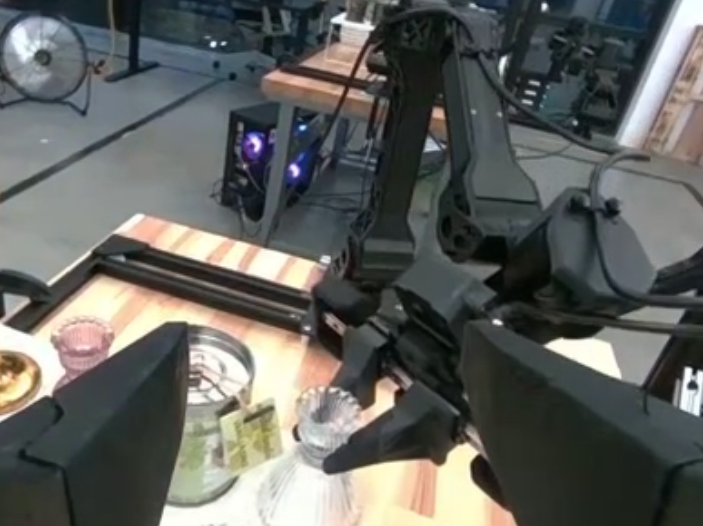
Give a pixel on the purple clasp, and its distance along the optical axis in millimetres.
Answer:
not in the image
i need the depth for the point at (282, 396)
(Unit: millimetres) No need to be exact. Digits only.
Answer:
682
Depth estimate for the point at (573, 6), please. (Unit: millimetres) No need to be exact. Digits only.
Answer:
4686
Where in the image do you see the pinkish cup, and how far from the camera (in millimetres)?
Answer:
(80, 349), 355 mm
